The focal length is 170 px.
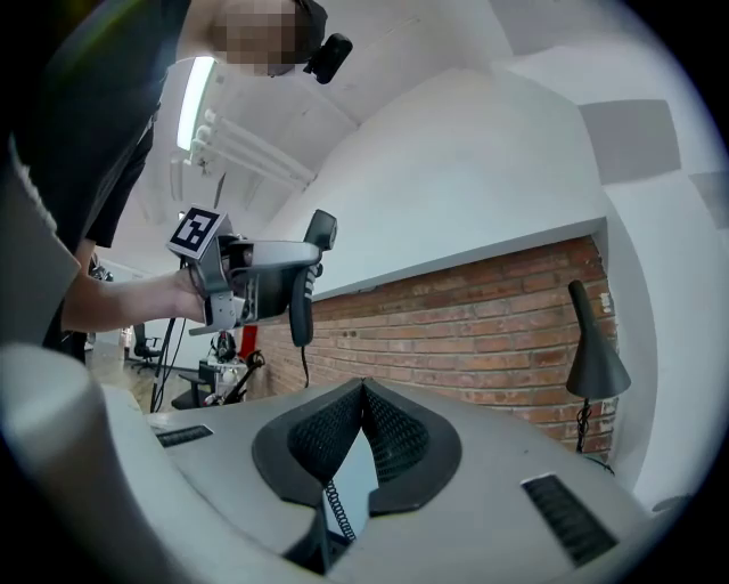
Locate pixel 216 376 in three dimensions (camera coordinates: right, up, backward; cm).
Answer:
(-145.0, -81.1, -127.9)

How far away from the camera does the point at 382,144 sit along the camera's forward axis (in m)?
0.864

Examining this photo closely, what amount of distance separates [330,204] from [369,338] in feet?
2.932

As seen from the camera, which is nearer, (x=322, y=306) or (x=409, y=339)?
(x=409, y=339)

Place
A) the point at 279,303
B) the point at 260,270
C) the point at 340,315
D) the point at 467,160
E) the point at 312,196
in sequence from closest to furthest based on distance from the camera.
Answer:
the point at 260,270
the point at 279,303
the point at 467,160
the point at 340,315
the point at 312,196

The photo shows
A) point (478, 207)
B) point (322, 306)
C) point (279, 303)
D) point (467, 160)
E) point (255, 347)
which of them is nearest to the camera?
point (279, 303)

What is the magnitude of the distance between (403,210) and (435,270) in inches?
10.75

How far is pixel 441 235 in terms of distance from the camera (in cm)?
52.2

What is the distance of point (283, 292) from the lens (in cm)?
21.4

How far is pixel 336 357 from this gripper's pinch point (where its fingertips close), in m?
0.882

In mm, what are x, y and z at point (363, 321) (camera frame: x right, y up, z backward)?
(-10, -135, -845)

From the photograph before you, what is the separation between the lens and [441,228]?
20.66 inches

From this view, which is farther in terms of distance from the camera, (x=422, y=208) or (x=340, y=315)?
(x=340, y=315)

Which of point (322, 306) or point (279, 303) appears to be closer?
point (279, 303)

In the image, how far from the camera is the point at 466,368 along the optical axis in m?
0.494

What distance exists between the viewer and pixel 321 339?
105.0 cm

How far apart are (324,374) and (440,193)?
1.075 metres

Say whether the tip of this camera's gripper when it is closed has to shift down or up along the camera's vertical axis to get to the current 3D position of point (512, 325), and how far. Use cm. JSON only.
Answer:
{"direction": "down", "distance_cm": 4.4}

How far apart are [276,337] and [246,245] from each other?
1.671 meters

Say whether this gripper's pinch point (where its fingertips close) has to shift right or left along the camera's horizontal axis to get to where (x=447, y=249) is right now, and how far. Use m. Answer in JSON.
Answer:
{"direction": "right", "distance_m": 0.259}

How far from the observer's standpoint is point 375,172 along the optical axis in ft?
2.733

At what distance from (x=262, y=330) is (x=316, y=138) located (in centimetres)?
216.3

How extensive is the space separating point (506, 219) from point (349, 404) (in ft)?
1.882

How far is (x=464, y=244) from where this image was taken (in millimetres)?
466

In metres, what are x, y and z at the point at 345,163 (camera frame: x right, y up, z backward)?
(-0.150, 0.965, -1.104)

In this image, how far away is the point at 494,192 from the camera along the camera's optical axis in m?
0.417

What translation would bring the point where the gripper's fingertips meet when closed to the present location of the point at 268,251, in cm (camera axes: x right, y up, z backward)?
(-9.6, 9.7, -5.9)
